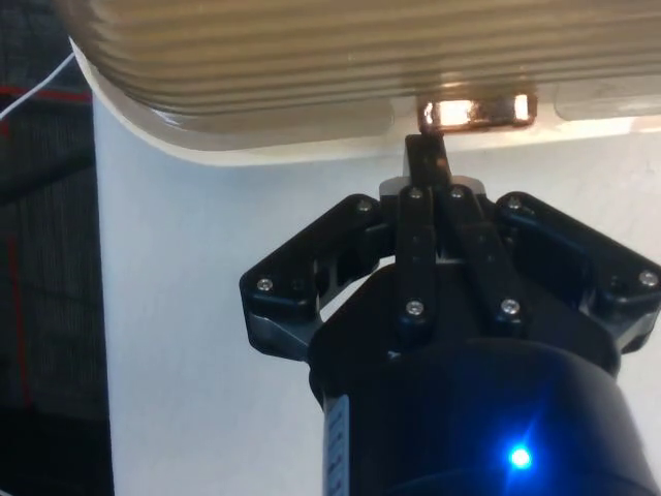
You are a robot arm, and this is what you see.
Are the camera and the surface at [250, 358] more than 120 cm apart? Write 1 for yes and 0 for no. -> 0
